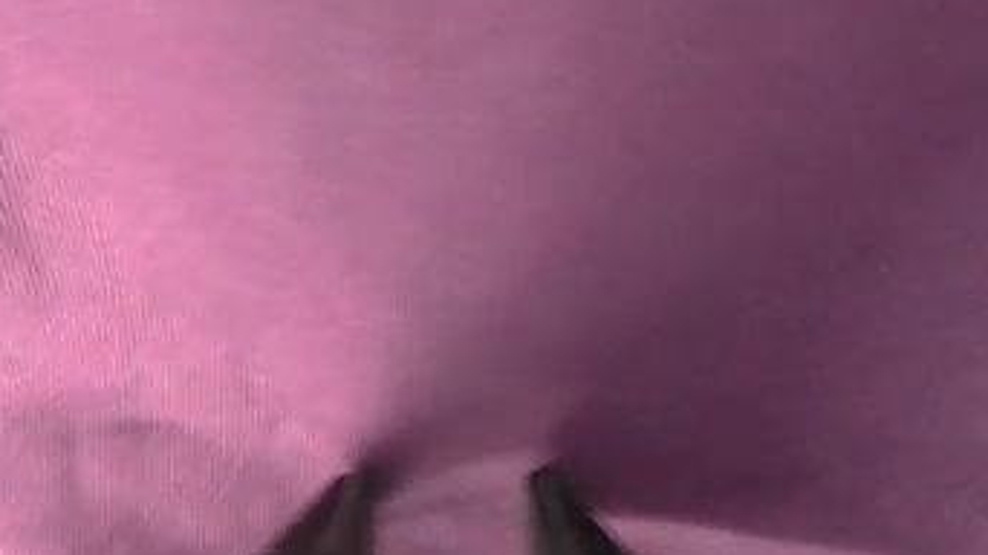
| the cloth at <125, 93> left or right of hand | left |
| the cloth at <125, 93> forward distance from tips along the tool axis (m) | 0.009 |
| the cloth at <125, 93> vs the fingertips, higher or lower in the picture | higher |
